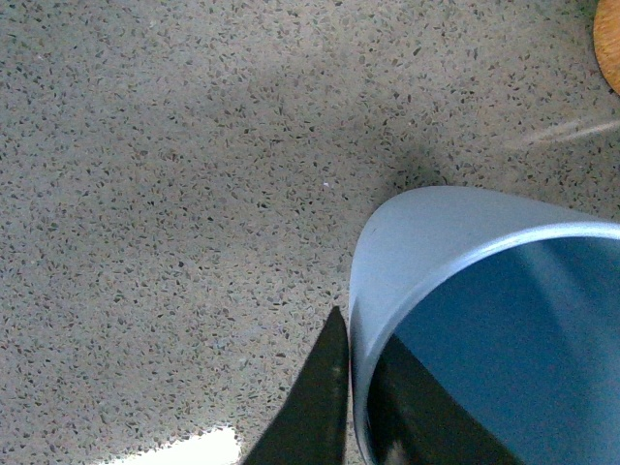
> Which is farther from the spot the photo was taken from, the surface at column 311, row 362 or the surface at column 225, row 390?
surface at column 225, row 390
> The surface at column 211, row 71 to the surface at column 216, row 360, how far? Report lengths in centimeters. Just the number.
14
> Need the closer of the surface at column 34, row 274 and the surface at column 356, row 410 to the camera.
surface at column 356, row 410
